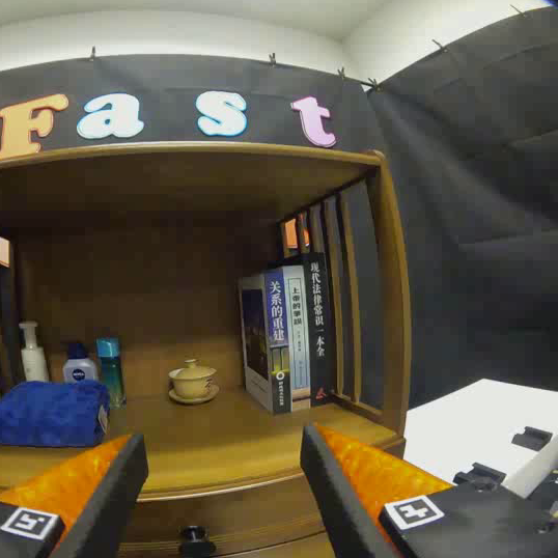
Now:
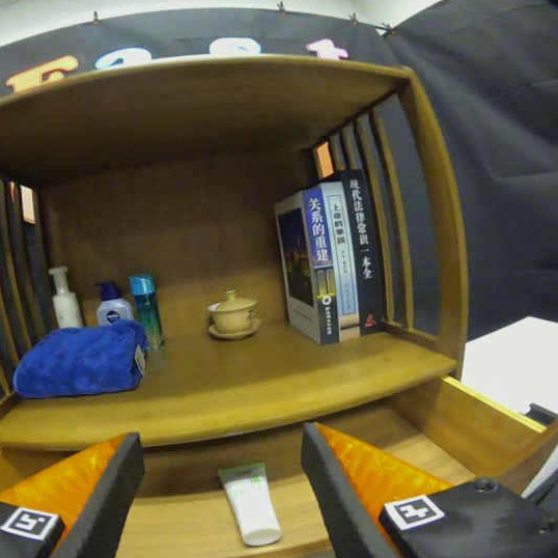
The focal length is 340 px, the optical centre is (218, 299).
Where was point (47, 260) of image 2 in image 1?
[18, 313]
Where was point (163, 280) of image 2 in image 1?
[128, 343]
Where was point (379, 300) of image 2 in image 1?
[330, 375]
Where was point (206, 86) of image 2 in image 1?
[182, 169]
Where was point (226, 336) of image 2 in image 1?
[185, 401]
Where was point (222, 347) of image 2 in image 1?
[181, 411]
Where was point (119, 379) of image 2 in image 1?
[83, 436]
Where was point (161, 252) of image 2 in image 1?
[128, 315]
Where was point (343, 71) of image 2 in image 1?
[315, 160]
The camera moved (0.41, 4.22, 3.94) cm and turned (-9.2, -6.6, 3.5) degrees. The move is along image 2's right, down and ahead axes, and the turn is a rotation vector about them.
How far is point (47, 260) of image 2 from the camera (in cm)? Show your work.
Match in image 1: (18, 313)
Lens distortion: too large to triangulate
Depth ≈ 61.8 cm
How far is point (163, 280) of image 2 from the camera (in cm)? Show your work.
Match in image 1: (128, 343)
Lens distortion: too large to triangulate
Depth ≈ 66.9 cm
